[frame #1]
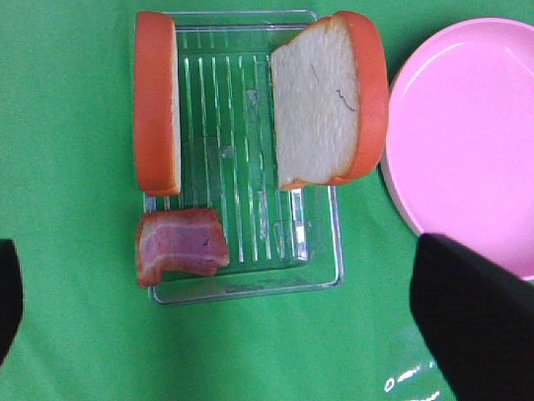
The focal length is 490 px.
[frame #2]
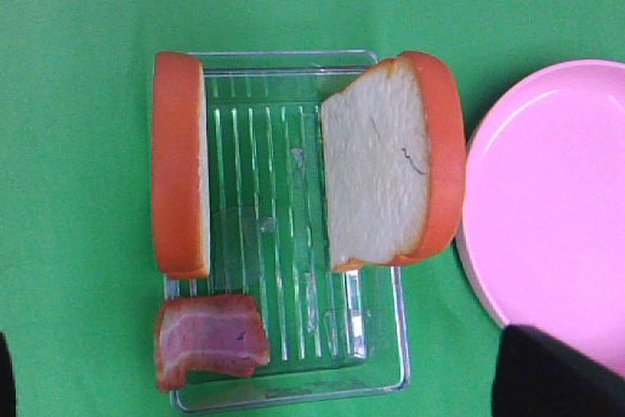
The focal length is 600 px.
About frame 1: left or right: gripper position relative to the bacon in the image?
Right
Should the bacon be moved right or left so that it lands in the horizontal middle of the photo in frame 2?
Right
